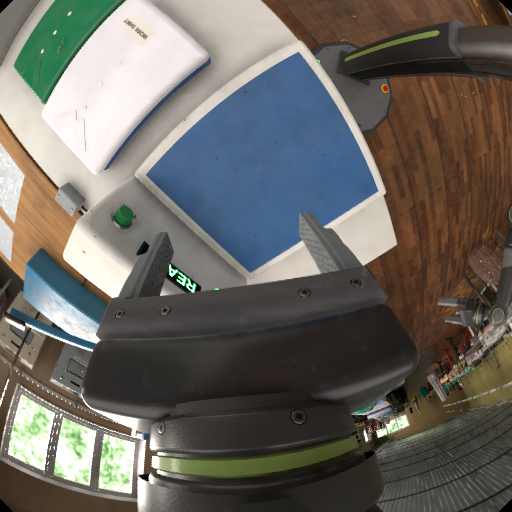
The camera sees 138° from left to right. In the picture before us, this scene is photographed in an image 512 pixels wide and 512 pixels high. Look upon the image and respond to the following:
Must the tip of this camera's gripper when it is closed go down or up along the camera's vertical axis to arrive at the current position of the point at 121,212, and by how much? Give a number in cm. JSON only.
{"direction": "up", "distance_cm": 4.0}

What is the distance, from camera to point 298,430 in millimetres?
32

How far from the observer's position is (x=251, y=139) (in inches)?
12.00

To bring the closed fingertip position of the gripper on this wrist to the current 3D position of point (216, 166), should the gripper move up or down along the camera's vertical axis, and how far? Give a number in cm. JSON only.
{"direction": "up", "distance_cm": 13.1}

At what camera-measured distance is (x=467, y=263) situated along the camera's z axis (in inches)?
75.28

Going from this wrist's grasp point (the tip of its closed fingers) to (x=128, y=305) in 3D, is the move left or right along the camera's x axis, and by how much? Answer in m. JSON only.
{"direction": "left", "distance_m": 0.034}

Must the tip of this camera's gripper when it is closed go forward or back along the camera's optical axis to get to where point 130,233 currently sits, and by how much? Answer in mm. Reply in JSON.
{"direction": "forward", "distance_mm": 97}

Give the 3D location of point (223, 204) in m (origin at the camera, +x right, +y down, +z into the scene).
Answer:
(-0.058, -0.093, 0.372)

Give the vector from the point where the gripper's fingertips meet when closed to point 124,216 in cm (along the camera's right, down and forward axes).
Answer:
(-15.8, -3.4, 8.0)

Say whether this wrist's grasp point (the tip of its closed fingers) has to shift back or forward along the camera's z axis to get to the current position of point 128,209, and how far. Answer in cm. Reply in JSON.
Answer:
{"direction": "forward", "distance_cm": 9.3}

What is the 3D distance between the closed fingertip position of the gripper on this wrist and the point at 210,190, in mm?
223

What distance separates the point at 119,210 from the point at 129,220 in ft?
0.07

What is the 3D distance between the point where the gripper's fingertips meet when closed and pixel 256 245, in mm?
270

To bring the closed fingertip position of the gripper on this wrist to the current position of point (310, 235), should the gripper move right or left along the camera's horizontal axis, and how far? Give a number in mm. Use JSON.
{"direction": "right", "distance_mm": 54}

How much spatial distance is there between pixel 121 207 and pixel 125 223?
0.075 ft

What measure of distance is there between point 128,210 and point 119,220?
20 mm

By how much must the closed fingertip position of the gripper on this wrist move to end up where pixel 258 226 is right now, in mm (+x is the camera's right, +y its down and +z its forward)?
(22, -38, 243)

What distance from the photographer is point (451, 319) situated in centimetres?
49.6

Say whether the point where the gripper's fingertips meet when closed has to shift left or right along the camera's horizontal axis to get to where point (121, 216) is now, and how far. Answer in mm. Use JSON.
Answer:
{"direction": "left", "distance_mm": 161}

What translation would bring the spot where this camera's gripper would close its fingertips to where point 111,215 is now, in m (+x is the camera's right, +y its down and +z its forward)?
(-0.180, -0.037, 0.078)
